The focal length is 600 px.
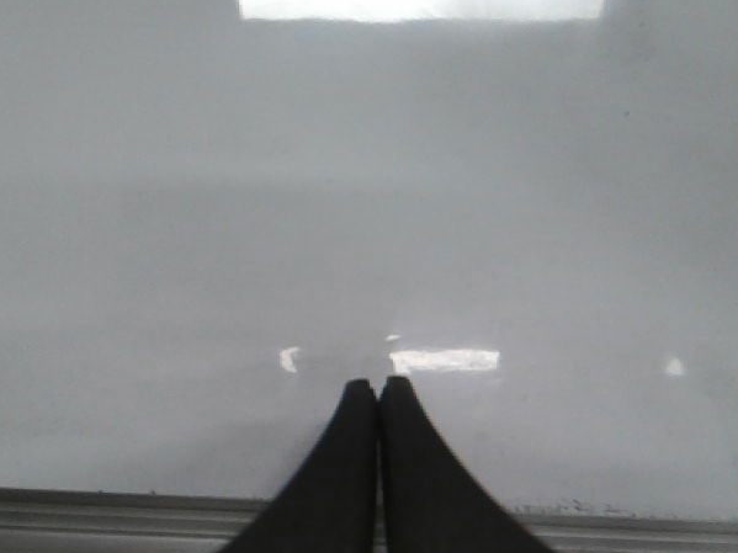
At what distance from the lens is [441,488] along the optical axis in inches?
3.03

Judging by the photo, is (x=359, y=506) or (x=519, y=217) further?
(x=519, y=217)

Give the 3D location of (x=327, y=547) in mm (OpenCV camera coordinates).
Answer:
(-4, 28, 65)

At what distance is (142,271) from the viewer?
0.478ft

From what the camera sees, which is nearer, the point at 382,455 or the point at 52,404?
the point at 382,455

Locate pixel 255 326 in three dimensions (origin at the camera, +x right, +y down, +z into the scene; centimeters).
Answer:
(-2.7, 1.2, 14.6)

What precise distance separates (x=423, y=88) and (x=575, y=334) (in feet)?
0.23

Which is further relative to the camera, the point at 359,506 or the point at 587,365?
the point at 587,365

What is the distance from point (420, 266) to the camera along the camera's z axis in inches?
5.82

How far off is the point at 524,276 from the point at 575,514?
59 mm

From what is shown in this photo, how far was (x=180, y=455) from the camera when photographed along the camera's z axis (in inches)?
5.73

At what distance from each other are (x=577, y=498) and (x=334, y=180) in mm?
97

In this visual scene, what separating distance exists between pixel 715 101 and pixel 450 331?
89 mm

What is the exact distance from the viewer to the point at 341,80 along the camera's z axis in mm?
148

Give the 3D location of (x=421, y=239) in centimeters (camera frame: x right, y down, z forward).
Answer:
(1.3, -0.9, 14.8)

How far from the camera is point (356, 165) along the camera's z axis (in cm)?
14.8

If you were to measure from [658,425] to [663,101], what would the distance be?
0.08 m

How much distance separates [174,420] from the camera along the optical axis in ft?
0.48

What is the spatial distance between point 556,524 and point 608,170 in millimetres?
87

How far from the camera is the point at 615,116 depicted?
150 mm

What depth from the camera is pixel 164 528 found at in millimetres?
143
